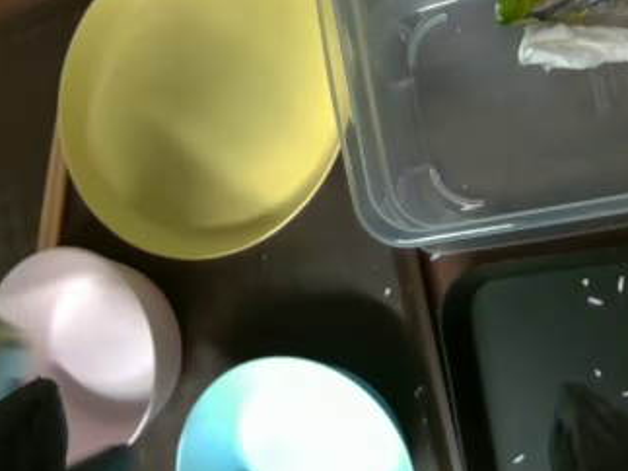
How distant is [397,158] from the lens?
0.315m

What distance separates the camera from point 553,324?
30.7cm

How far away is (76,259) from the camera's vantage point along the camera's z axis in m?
0.351

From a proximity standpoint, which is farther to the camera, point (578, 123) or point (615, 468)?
point (578, 123)

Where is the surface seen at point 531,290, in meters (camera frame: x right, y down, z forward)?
(0.106, 0.027, 0.310)

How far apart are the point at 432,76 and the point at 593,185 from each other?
0.312 ft

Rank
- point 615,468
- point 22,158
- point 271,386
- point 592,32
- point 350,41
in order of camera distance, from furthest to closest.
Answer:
point 22,158
point 271,386
point 592,32
point 350,41
point 615,468

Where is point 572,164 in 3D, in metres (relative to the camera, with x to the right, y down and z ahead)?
(0.123, -0.034, 0.302)

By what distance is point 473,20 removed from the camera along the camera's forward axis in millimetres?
317

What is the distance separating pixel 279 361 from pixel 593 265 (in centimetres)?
15.6

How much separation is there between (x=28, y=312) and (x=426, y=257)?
236mm

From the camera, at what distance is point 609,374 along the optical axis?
0.978ft

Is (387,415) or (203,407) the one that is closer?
(387,415)

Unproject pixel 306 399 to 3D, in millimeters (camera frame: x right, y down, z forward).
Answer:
(-4, 87, 339)

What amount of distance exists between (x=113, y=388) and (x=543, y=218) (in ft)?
0.876

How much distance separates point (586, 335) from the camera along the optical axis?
0.989 ft

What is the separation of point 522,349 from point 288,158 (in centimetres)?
15.6

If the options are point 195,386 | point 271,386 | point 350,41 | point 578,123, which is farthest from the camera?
point 195,386

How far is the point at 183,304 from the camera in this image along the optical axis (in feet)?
1.220

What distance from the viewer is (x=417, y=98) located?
325mm

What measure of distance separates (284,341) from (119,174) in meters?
0.145

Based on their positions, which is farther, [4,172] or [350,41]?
[4,172]

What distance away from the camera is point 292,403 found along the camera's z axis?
0.342 m
